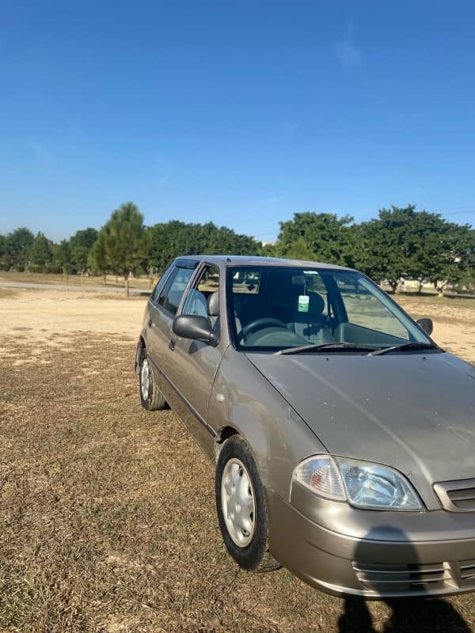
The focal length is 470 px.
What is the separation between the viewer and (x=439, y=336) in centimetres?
1394

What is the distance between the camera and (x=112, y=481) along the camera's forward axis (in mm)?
3582

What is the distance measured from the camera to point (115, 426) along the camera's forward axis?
4.81 m

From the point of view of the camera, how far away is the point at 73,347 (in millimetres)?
9508

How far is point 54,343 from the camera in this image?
9.88m

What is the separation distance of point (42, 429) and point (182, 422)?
1.63 meters

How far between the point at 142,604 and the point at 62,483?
1502 mm

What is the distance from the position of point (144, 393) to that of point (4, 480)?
6.63 ft

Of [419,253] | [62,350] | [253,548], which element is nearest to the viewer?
[253,548]

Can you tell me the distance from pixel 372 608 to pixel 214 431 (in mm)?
1245

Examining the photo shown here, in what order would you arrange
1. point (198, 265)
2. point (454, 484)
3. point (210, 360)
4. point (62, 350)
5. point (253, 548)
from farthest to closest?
point (62, 350), point (198, 265), point (210, 360), point (253, 548), point (454, 484)

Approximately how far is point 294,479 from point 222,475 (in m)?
0.76

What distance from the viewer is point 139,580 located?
2.44m

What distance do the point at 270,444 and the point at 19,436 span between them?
309cm

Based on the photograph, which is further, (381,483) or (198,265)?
(198,265)

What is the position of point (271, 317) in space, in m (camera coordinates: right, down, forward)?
(0.25, 0.01, 3.52)

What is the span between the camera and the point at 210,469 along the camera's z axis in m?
3.89

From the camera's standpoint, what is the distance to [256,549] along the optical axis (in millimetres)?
2359

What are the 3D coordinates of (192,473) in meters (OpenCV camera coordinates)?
(-0.36, 1.26, 3.80)

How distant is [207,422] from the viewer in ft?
10.0

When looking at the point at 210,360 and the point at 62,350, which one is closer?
the point at 210,360

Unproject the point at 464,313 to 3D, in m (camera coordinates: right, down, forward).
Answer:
(11.87, -0.14, 24.78)

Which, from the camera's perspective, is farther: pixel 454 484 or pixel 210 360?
pixel 210 360
